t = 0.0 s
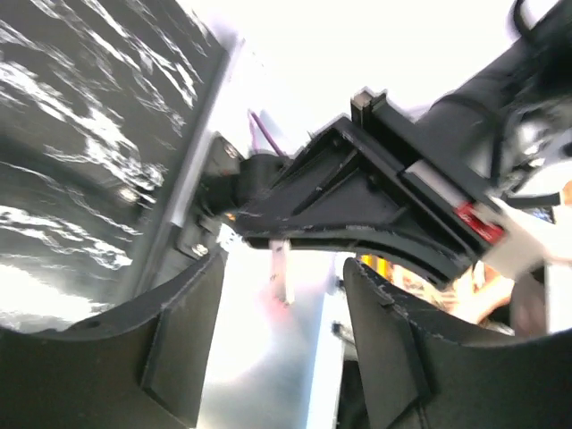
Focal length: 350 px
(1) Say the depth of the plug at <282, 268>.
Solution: That's 19.9 cm.
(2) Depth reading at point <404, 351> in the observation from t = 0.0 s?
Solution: Depth: 7.4 cm.
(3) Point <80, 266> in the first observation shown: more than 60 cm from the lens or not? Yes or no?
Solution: No.
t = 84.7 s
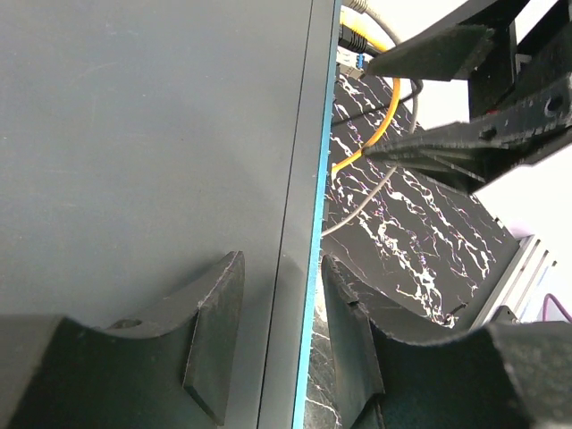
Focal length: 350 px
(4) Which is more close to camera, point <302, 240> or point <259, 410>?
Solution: Point <259, 410> is the nearer one.
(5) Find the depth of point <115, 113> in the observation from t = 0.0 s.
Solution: I'd estimate 41.7 cm.
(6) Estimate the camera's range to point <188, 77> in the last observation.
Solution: Point <188, 77> in the last observation sits about 17.3 cm away.
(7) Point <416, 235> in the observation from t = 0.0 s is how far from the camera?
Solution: Around 16.1 cm.
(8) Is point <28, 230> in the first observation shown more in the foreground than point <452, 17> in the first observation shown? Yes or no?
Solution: Yes.
